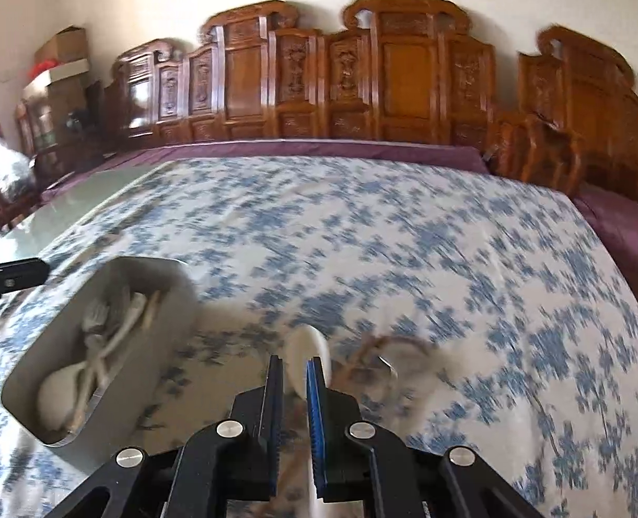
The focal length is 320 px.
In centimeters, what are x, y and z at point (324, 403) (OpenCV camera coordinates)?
(0.2, 4.4, 9.2)

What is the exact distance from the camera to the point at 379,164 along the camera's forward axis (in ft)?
2.108

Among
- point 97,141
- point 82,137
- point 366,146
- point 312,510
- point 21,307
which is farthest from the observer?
point 97,141

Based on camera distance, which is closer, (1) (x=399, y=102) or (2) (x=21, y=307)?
(2) (x=21, y=307)

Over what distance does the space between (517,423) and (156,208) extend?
615 millimetres

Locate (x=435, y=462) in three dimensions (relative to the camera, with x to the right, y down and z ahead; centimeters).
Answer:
(3.2, 5.3, 6.9)

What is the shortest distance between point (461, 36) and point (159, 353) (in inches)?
54.44

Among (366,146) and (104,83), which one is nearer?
(366,146)

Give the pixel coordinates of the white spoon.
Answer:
[306,353]

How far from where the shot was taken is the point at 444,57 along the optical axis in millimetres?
1008

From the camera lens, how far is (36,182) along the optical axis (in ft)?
4.070

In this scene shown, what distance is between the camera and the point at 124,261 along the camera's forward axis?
12.05 inches

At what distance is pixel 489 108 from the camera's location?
3.365 feet

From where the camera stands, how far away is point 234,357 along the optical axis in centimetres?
26.0

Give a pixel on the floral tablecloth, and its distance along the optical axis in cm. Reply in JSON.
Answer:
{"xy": [398, 248], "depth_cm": 38.5}

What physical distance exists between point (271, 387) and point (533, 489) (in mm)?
210

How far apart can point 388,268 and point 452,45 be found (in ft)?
3.765

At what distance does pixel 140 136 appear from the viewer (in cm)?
156.1

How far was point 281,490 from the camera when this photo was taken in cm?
16.6
